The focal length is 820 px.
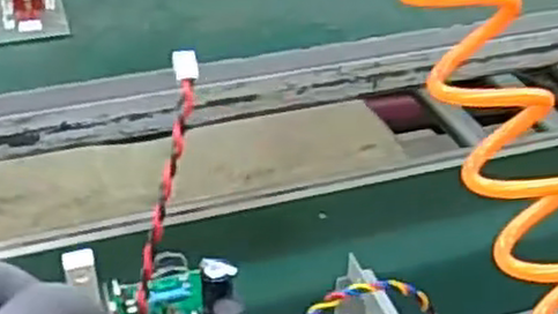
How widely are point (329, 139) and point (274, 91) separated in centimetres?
58.7

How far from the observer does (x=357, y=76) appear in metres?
0.723

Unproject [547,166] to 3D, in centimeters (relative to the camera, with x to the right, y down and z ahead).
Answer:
(39.2, 1.4, 120.7)

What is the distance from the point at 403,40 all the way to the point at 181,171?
56.5 centimetres

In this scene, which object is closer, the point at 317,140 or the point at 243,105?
the point at 243,105

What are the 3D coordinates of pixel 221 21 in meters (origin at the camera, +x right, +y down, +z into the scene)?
(-0.052, -0.122, 0.737)

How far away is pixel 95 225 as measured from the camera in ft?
3.762

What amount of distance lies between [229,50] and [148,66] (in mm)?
70

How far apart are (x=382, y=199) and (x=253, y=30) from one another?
462 millimetres

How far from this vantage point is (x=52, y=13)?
2.405 ft

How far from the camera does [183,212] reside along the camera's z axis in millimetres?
1130

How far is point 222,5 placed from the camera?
77.1 cm

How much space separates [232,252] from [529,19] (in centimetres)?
53.7

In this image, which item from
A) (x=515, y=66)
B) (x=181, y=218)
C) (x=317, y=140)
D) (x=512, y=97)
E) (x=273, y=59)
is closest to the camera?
(x=512, y=97)

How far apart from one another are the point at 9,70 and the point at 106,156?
1.632 feet

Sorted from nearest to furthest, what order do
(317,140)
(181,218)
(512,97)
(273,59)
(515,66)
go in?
1. (512,97)
2. (273,59)
3. (515,66)
4. (181,218)
5. (317,140)

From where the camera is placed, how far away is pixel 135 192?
1.164 meters

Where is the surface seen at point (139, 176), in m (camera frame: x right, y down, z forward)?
(-0.197, 0.027, 1.161)

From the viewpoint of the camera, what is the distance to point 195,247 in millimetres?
1127

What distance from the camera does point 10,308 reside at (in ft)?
0.894

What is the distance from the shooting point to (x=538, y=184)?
16.64 inches
